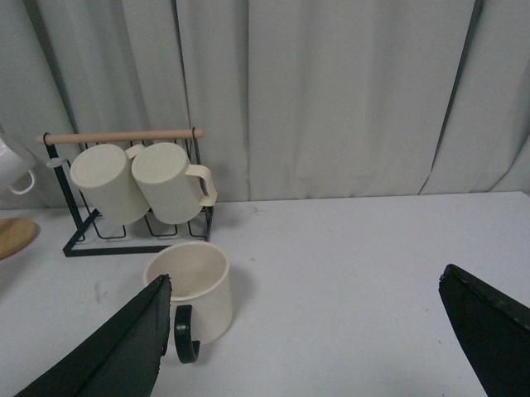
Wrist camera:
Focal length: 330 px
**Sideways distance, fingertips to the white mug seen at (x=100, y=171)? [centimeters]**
22.2 left

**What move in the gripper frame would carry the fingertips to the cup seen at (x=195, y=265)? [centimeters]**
9.5 left / 20.1 down / 23.8 forward

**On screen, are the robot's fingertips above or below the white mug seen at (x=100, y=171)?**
Below.

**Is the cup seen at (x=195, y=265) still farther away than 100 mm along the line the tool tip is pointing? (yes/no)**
Yes.

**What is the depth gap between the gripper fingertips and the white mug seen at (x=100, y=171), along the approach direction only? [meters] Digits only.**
0.310

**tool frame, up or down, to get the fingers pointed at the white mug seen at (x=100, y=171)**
down

